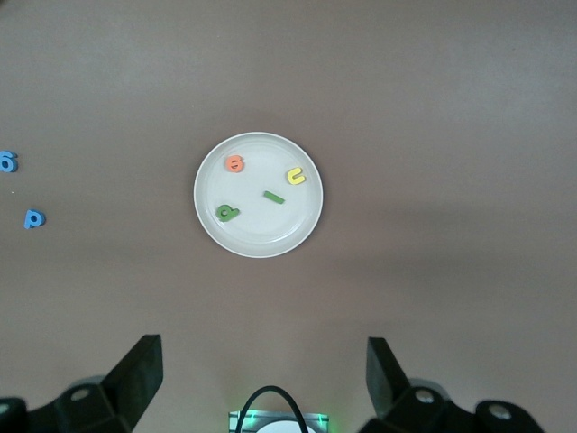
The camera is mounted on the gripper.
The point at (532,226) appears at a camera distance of 0.577 meters.
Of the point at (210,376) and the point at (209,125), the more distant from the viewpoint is the point at (210,376).
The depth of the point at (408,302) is 0.614 meters.
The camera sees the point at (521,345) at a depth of 0.637 meters.
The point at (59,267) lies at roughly 0.594 meters from the camera.
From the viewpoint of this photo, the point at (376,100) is 0.523 meters away.
